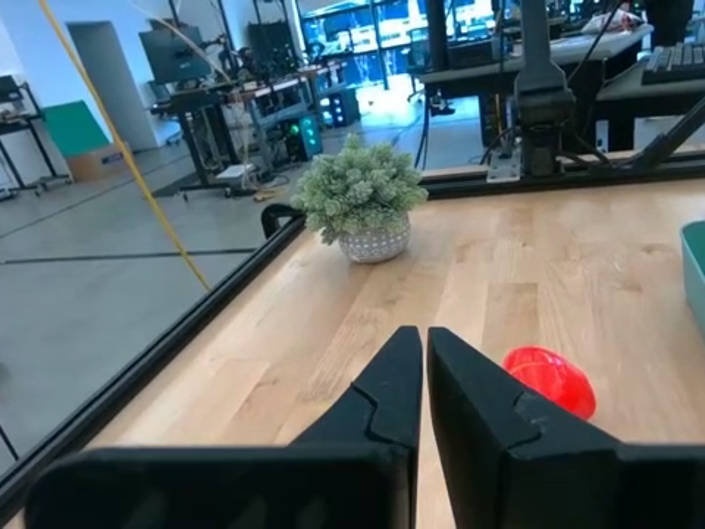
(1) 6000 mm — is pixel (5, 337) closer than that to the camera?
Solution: Yes
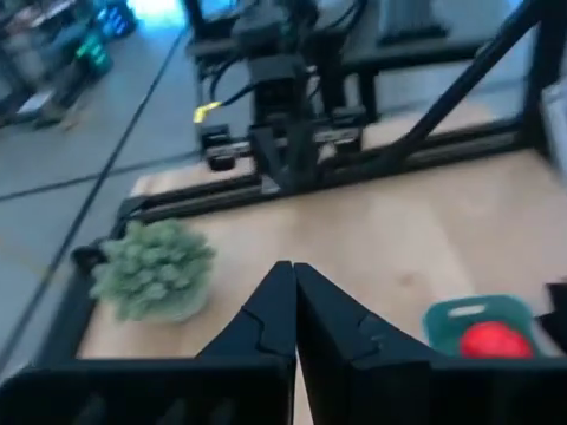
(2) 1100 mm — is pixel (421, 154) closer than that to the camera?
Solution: Yes
